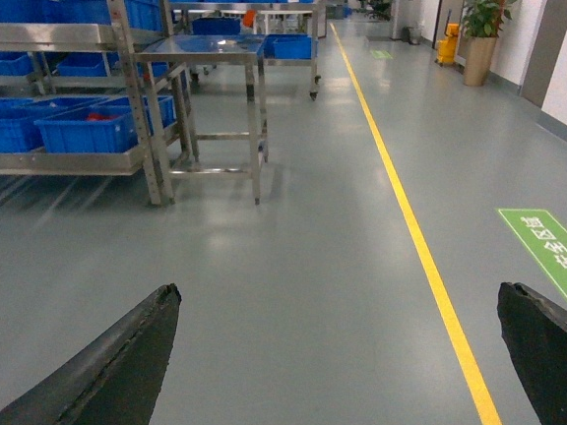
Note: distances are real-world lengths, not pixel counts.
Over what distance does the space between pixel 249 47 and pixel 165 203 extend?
92.3 centimetres

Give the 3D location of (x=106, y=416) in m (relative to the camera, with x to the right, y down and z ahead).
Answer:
(-0.030, 0.035, 0.069)

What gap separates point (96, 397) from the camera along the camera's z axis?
0.065 m

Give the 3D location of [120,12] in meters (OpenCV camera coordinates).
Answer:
(-0.664, -0.820, 1.639)

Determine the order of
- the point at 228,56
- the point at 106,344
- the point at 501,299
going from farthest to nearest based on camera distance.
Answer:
1. the point at 228,56
2. the point at 501,299
3. the point at 106,344

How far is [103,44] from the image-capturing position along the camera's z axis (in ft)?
5.329

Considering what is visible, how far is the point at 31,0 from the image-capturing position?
1909 millimetres

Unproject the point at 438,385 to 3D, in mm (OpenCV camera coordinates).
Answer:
(468, 523, 1171)

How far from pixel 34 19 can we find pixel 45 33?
1.740 ft

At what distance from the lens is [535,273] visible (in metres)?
1.601

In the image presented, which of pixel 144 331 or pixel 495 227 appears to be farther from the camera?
pixel 495 227

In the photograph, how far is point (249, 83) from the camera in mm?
1781

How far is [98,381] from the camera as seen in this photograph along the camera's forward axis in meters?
0.067

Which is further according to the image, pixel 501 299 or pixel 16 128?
pixel 16 128

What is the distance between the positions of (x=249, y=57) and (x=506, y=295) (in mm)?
1791

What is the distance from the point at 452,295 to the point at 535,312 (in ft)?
5.112

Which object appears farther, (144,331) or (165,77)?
(165,77)

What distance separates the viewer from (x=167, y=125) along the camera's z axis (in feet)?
8.274

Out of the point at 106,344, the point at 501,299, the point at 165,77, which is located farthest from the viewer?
the point at 165,77

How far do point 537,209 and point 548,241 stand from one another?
31.8 cm

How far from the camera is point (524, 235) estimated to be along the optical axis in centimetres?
183.2

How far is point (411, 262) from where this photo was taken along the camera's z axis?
1678mm
